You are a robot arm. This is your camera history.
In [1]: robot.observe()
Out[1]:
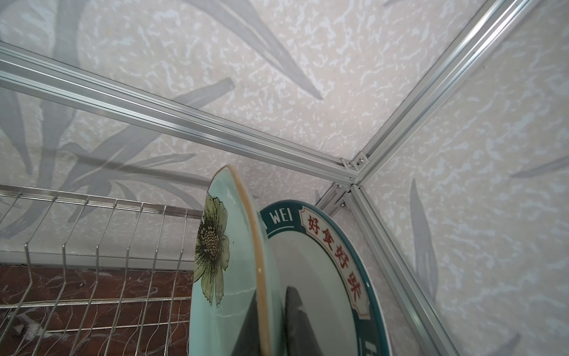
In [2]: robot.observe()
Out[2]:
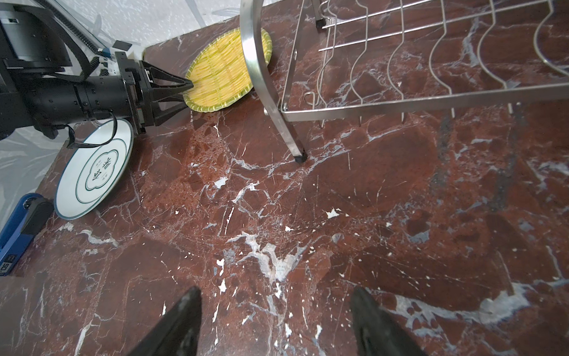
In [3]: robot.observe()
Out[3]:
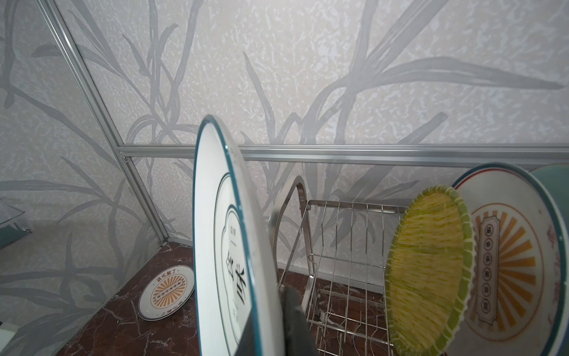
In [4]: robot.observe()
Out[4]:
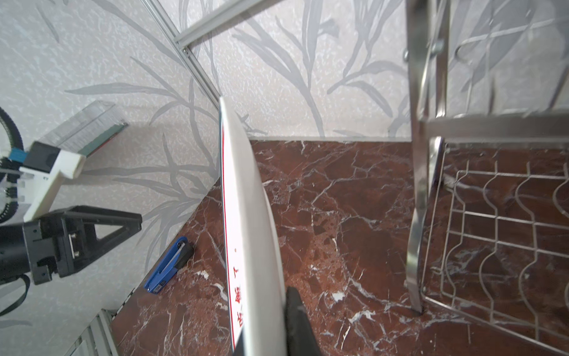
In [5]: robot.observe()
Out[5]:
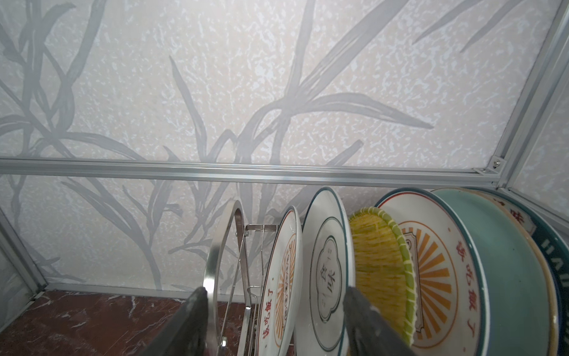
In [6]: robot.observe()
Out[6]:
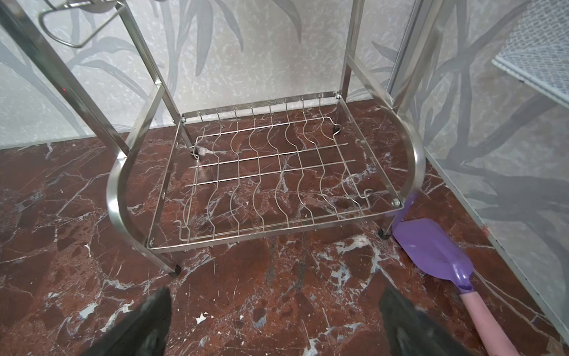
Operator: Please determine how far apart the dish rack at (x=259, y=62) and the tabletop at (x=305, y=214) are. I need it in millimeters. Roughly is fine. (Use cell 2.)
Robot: 146 millimeters.
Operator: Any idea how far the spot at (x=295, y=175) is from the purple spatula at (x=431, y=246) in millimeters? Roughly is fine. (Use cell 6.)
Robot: 223 millimeters.
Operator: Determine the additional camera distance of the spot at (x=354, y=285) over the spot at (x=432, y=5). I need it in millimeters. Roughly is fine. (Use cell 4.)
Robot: 246 millimeters.
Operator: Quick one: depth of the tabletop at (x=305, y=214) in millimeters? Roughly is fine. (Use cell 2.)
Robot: 232 millimeters.
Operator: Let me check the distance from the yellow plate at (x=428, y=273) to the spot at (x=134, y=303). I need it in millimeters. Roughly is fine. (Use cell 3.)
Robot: 804 millimeters.
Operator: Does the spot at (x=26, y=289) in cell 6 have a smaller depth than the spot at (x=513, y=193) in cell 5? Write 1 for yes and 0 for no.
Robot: 1
